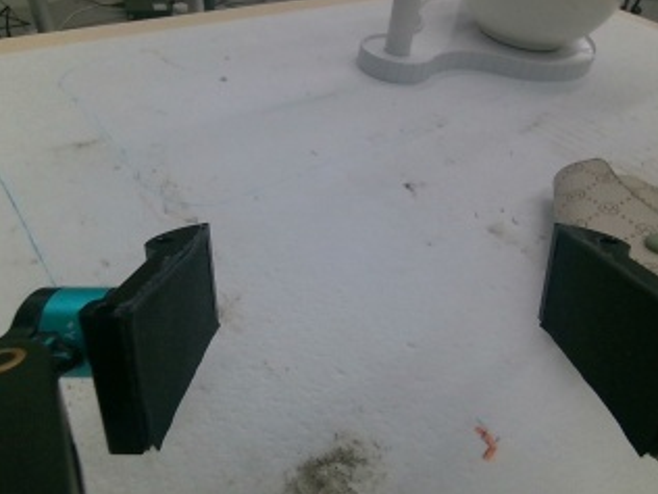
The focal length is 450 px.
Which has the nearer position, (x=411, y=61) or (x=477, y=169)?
(x=477, y=169)

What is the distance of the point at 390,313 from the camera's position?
18.6cm

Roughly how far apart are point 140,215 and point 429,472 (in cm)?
16.2

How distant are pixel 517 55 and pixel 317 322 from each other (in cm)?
31.3

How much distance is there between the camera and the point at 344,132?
279 millimetres

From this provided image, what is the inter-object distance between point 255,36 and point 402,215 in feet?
0.749

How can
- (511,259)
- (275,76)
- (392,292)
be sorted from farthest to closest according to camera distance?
(275,76) → (511,259) → (392,292)

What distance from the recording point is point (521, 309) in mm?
194

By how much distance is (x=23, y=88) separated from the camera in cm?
27.5

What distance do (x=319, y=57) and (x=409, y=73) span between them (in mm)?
72

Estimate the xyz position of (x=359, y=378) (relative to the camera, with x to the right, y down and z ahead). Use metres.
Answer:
(0.011, 0.048, 0.164)

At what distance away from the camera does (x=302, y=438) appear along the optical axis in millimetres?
147

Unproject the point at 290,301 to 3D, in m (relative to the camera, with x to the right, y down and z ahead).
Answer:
(-0.016, 0.022, 0.185)

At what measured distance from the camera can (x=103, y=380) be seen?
7.0 centimetres

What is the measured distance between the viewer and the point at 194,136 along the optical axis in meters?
0.259

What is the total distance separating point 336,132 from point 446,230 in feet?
0.320

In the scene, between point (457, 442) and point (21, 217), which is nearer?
point (457, 442)

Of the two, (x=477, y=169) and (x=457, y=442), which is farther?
(x=477, y=169)

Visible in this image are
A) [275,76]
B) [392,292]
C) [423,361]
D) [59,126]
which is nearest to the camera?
[423,361]

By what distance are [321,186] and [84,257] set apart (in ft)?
0.379

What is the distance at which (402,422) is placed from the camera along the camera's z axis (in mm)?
154

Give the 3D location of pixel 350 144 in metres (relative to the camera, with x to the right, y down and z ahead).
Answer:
(0.013, -0.061, 0.269)

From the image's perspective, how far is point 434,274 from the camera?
0.668ft
